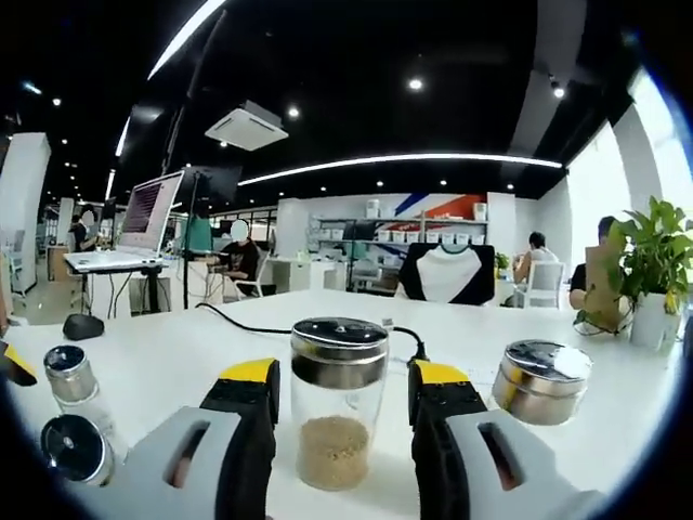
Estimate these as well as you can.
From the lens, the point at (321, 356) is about 10 cm away.
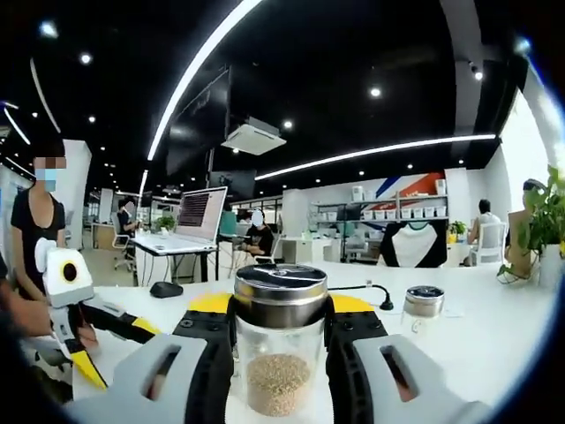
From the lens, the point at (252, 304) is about 8 cm away.
